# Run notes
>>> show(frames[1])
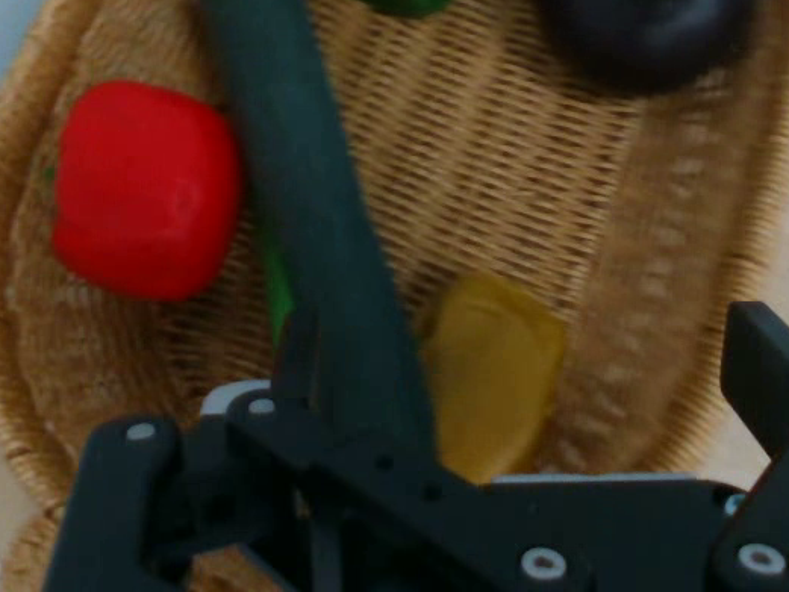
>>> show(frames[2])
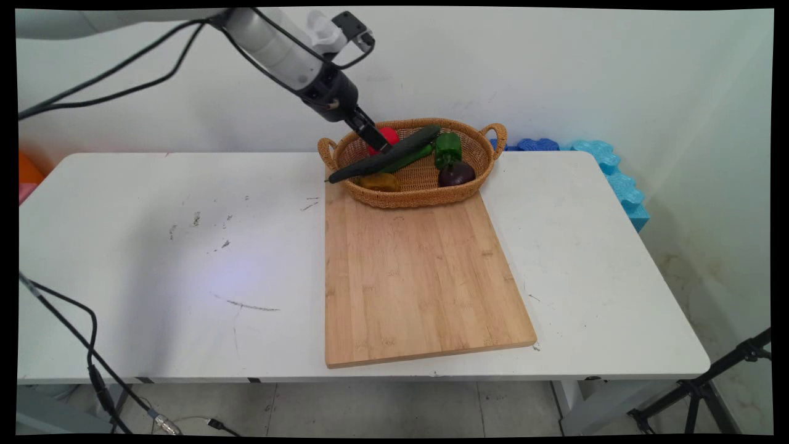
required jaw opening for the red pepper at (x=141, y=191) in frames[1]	6.4 cm
